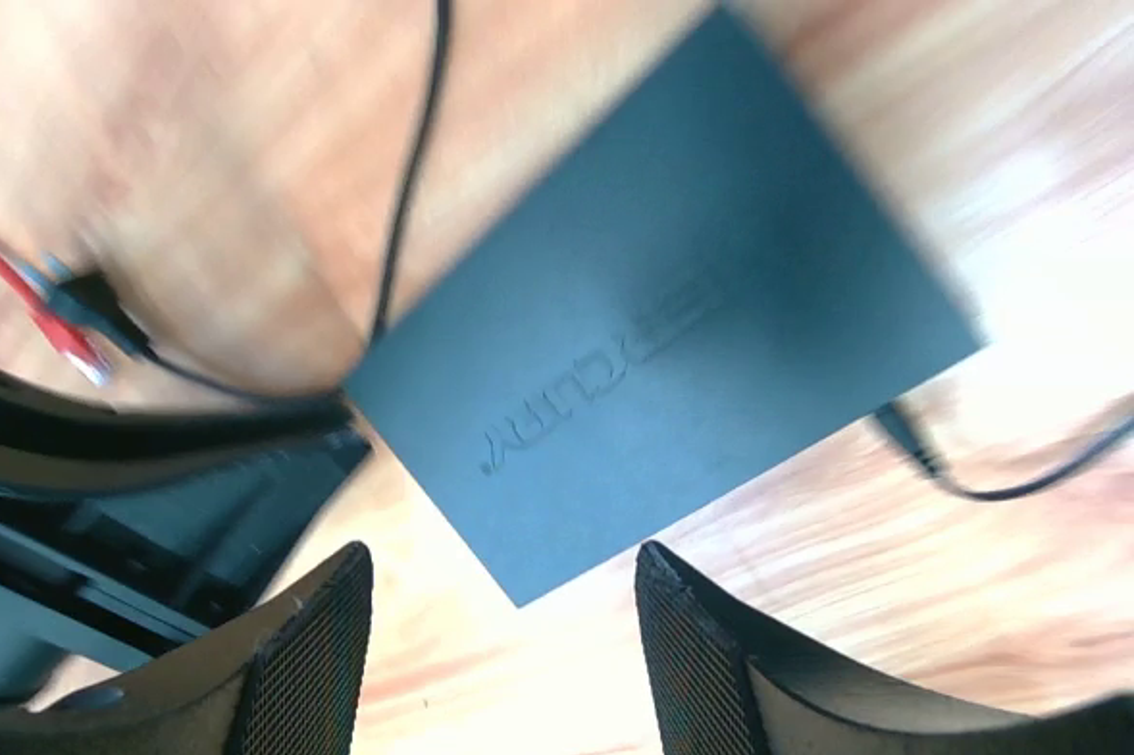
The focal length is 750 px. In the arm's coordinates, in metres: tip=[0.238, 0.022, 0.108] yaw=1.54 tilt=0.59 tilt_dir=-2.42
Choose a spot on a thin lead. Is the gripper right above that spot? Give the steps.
Thin lead: pixel (1007, 495)
Going straight down, the gripper lands at: (620, 424)
Offset right in the picture ≈ 0.102 m
Offset up in the picture ≈ -0.013 m
Picture right, in the arm's axes = (cos(yaw), sin(yaw)) = (cos(1.54), sin(1.54)) = (0.031, 1.000)
Picture up, in the arm's axes = (-sin(yaw), cos(yaw)) = (-1.000, 0.031)
Move = offset right * picture right + offset up * picture up = 0.102 * (0.031, 1.000) + (-0.013) * (-1.000, 0.031) = (0.016, 0.102) m
Target = tip + move = (0.238, 0.022) + (0.016, 0.102) = (0.254, 0.124) m
Length of the move = sqrt(0.016^2 + 0.102^2) = 0.103 m
Lined up (within 0.02 m)? 0.103 >= 0.02, so no
